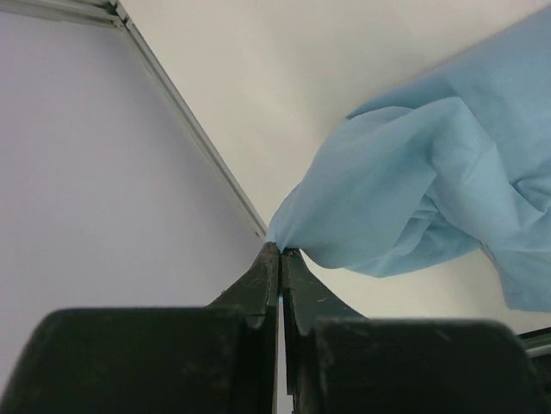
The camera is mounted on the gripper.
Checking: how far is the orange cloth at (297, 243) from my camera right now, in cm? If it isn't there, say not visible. not visible
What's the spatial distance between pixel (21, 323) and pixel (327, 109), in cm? I get 38.2 centimetres.
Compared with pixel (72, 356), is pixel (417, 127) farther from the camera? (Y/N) Y
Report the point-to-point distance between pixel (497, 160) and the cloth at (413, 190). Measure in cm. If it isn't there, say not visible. Best guess: 7.2 centimetres.
